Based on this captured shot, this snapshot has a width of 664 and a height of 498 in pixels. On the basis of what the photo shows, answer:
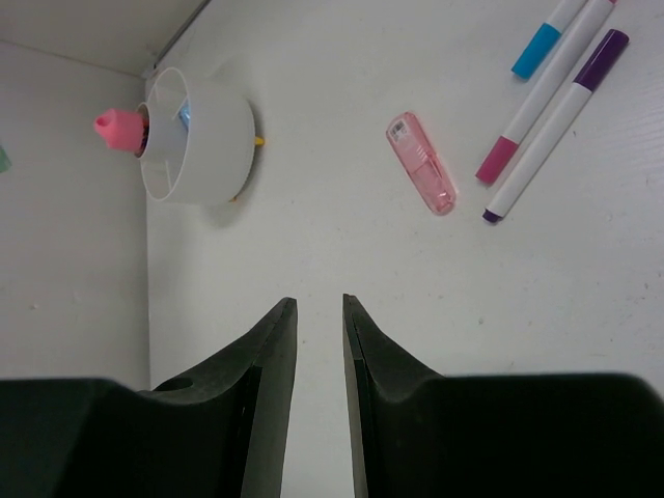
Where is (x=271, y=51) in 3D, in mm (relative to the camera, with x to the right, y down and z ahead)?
(-73, -233, 473)

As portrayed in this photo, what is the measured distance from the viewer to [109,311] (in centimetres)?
74.7

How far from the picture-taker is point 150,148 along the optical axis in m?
0.43

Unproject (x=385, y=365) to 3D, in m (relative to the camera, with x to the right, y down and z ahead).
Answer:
(0.010, 0.023, 0.083)

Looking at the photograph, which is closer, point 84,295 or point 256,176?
point 256,176

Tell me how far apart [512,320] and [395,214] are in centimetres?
12.2

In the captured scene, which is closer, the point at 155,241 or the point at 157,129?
the point at 157,129

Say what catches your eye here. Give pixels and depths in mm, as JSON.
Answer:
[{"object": "pink block", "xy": [420, 165], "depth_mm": 306}, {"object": "table", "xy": [319, 303], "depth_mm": 404}]

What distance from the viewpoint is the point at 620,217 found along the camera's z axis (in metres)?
0.22

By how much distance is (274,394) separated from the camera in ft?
0.34

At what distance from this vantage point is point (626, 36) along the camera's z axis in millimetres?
217

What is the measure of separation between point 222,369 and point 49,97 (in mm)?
869

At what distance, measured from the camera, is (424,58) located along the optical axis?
0.32m

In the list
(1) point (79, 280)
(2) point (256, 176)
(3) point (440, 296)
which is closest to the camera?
(3) point (440, 296)

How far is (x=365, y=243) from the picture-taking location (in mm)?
359

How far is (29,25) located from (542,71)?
793mm

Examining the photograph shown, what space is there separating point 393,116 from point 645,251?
0.667 feet

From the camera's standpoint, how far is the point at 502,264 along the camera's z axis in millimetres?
269
